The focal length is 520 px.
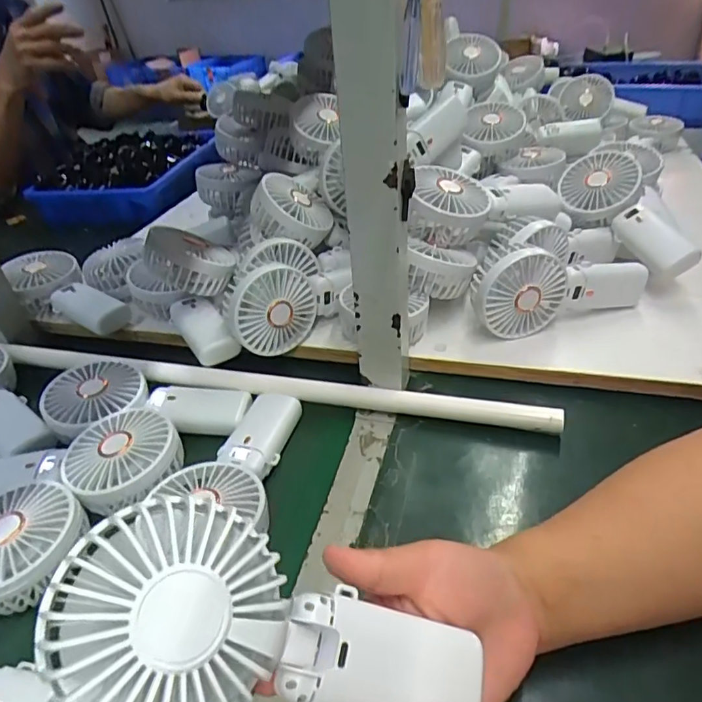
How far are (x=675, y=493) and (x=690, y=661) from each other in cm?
9.4

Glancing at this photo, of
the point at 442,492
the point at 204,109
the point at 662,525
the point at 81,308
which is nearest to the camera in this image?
the point at 662,525

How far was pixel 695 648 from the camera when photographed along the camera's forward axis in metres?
0.298

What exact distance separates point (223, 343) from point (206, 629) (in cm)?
35.0

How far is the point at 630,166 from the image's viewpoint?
1.908 ft

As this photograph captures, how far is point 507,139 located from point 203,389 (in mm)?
491

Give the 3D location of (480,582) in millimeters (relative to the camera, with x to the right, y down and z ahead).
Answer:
(66, 117, 261)

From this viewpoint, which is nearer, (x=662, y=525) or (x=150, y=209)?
(x=662, y=525)

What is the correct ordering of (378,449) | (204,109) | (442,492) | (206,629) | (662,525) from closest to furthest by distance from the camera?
1. (206,629)
2. (662,525)
3. (442,492)
4. (378,449)
5. (204,109)

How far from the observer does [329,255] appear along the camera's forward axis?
0.565 meters

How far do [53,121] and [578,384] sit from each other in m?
1.163

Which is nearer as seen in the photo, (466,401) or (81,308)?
(466,401)

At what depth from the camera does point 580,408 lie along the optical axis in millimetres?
455

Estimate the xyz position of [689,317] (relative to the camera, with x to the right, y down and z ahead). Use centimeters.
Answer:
(34.4, -3.3, 52.1)

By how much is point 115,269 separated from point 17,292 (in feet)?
0.340

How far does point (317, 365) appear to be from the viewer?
52.7cm

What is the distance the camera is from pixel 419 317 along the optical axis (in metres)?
0.486

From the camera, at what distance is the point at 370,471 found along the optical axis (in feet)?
1.388

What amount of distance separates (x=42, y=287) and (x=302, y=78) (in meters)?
0.454

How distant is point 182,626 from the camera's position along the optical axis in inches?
7.18

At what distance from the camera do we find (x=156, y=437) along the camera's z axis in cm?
42.0

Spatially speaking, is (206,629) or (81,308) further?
(81,308)

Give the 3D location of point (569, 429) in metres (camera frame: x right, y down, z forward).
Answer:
(0.186, 0.067, 0.438)
